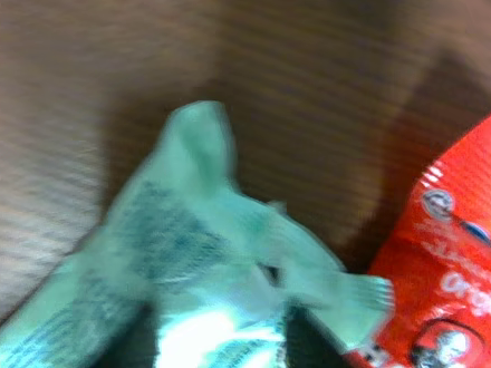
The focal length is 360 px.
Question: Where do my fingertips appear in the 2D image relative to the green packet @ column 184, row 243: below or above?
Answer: below

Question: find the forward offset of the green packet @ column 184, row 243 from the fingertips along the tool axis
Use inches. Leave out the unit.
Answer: 0.3

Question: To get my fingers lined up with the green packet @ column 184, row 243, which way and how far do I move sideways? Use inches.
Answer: left: 0.3

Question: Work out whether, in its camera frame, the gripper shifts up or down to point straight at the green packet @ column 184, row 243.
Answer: up

